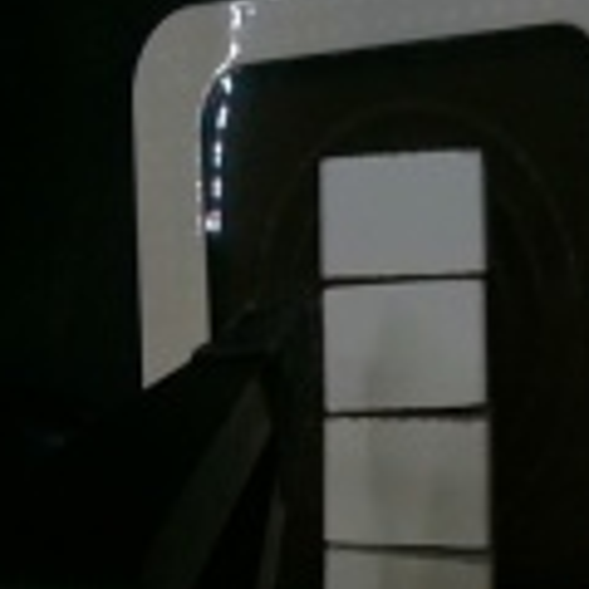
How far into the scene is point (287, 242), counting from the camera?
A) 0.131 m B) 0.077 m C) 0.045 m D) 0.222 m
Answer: D
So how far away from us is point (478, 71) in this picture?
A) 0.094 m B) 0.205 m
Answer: B
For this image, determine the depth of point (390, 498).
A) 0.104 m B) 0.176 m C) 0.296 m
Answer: B
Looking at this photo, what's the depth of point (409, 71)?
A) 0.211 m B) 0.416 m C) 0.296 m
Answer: A
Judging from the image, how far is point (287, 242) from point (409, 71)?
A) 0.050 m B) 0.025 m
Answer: A
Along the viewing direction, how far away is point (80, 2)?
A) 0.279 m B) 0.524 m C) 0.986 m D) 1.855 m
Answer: A
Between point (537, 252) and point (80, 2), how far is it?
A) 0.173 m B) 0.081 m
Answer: A
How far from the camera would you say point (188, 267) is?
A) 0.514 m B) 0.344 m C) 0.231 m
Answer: C
